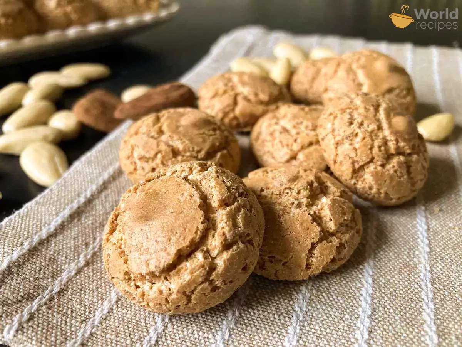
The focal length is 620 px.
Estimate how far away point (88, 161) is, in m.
0.188
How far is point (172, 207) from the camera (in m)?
0.149
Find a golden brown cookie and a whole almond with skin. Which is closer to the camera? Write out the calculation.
Golden brown cookie: pixel (183, 238), depth ≈ 14.5 cm
Whole almond with skin: pixel (157, 101), depth ≈ 20.0 cm
Depths: 14.5 < 20.0
Answer: golden brown cookie
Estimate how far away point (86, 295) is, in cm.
15.5
